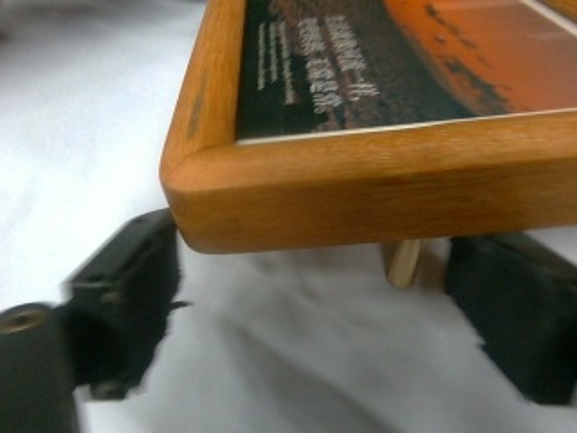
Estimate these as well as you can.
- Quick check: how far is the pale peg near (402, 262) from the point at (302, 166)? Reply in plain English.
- Roughly 5.9 cm.
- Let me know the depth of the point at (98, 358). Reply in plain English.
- Estimated at 6.6 cm.
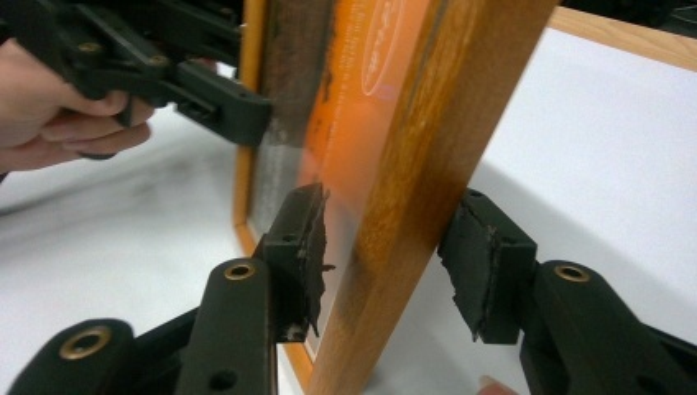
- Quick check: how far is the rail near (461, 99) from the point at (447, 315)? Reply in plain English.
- Roughly 13.1 cm.
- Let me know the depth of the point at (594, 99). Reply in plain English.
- Estimated at 25.4 cm.
